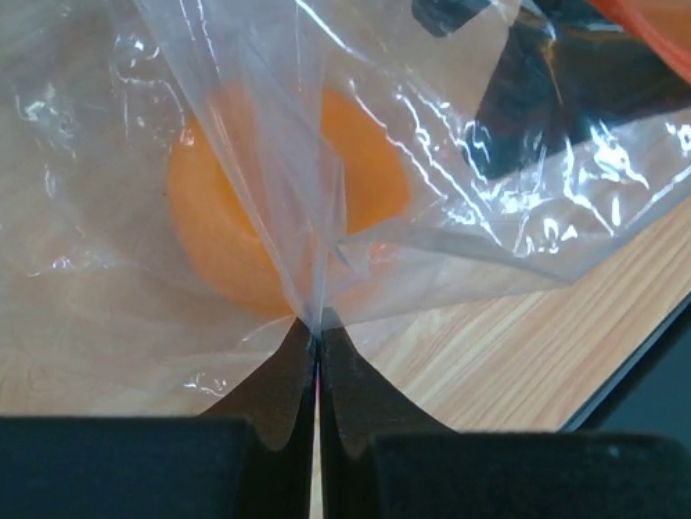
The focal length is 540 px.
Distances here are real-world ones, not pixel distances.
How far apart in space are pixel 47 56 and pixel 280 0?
99 millimetres

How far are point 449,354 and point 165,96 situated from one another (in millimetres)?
163

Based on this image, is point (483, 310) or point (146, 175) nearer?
point (146, 175)

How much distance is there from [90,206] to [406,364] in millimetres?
146

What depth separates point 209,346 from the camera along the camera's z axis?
0.712 ft

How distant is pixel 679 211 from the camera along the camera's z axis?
274 mm

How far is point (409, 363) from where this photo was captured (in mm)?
237

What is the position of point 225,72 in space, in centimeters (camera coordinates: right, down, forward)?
(-5.0, -7.7, 21.9)

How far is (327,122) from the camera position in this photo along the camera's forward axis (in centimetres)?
19.8

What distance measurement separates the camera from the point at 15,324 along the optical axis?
20.0 centimetres

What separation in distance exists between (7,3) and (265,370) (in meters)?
0.20

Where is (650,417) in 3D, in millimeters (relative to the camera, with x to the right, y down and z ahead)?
(145, 75, 263)

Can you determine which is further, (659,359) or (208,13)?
(659,359)

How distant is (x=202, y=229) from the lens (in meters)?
0.20

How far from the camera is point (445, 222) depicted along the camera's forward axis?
0.25 m

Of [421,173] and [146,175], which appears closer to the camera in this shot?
[146,175]

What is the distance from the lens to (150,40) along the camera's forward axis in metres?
0.21

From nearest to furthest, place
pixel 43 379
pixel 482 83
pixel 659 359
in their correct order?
pixel 43 379, pixel 482 83, pixel 659 359

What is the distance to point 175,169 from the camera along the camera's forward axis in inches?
8.02

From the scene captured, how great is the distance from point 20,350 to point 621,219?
0.27m

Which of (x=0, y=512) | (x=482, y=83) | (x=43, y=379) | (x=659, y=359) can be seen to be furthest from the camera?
(x=659, y=359)

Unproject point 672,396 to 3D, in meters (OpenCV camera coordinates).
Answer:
(0.158, 0.066, 0.267)

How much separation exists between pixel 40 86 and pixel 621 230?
0.27 meters
